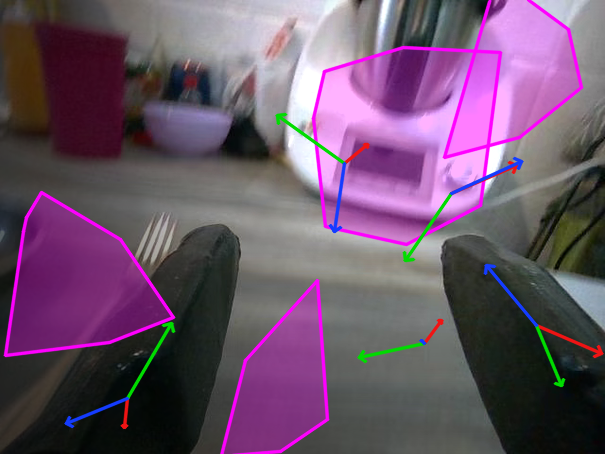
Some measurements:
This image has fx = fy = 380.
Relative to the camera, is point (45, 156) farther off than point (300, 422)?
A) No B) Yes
B
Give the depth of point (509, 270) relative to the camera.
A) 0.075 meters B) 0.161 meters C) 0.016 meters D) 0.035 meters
A
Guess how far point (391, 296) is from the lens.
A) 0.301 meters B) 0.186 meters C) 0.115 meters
A
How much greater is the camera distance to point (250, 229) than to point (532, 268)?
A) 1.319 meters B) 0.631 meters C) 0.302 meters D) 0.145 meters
C
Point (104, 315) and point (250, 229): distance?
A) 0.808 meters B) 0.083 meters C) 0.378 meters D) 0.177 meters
D
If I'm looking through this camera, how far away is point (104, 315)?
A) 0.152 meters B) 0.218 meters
B
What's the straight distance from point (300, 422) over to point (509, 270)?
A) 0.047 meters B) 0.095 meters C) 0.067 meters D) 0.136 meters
D
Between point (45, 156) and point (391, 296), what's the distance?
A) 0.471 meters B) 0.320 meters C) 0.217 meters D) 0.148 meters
A
